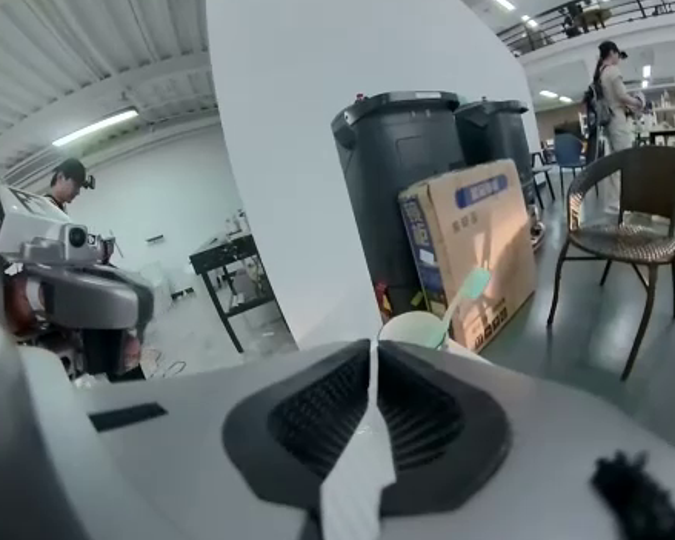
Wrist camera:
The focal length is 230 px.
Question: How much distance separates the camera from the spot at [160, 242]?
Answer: I'd say 3335 millimetres.

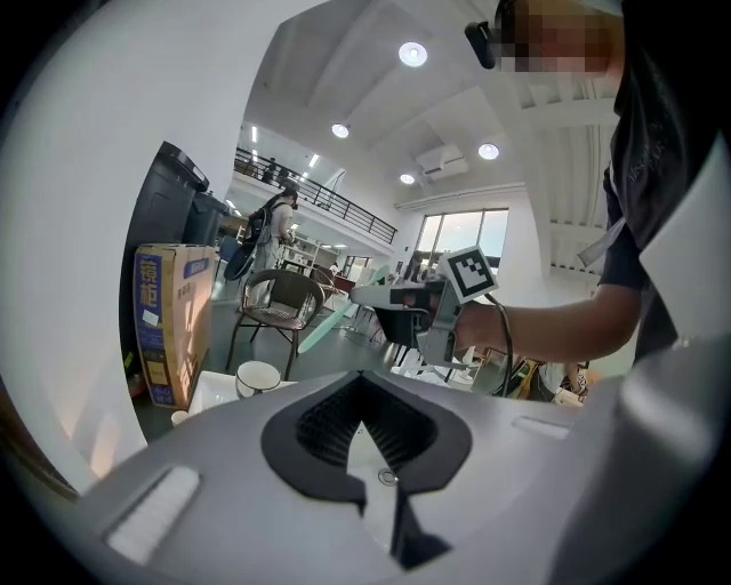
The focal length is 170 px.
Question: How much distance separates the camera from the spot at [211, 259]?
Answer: I'd say 833 millimetres.

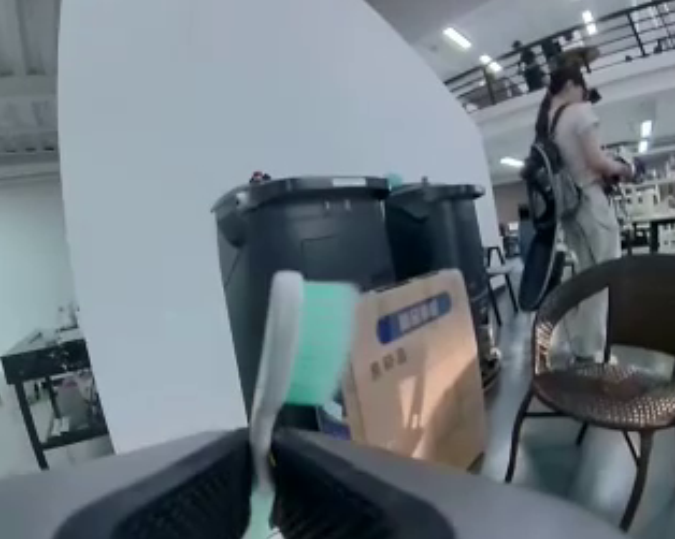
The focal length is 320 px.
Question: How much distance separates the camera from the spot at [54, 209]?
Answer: I'd say 2791 millimetres.

